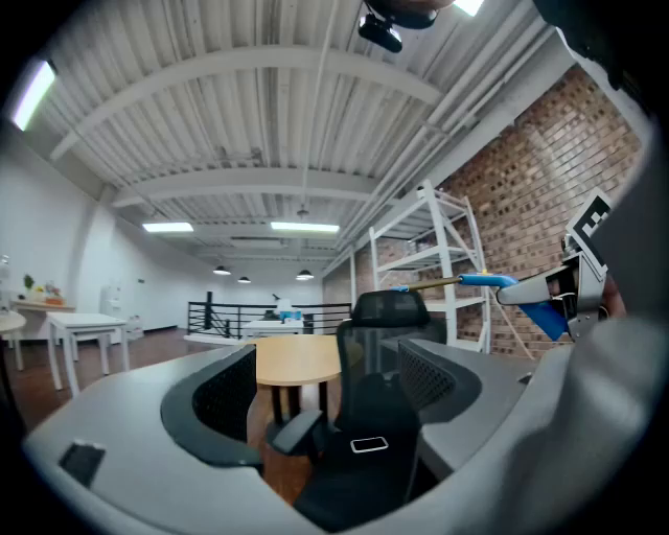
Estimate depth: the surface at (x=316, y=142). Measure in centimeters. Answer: About 215.4 cm
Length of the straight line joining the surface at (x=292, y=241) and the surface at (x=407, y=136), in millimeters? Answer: About 4750 mm
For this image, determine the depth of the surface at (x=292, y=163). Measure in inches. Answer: About 98.4 in
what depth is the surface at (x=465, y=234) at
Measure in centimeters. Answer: About 128.6 cm
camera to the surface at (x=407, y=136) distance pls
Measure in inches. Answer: About 75.7 in
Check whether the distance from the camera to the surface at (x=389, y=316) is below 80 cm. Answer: Yes
